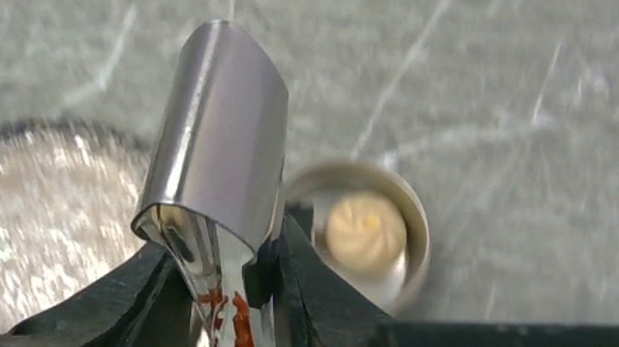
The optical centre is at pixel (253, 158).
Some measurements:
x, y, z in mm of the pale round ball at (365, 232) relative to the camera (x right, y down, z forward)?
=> (77, 51, 380)
